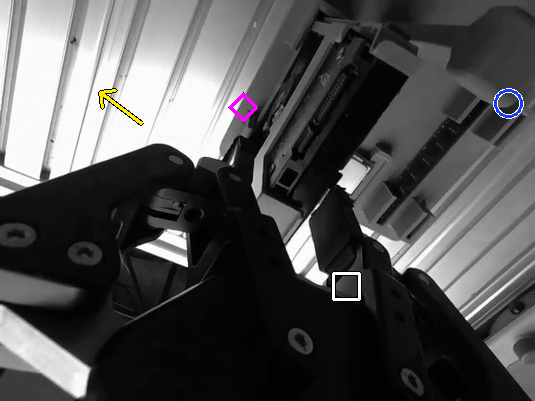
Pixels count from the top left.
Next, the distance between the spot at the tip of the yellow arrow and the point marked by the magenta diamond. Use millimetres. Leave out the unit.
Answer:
120
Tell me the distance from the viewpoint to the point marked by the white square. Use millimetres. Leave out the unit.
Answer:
108
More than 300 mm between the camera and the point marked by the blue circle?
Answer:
No.
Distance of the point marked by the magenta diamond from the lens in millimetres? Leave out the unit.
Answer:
278
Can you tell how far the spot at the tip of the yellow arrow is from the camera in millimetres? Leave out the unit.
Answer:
274
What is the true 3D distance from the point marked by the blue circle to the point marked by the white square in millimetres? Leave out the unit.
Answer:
104
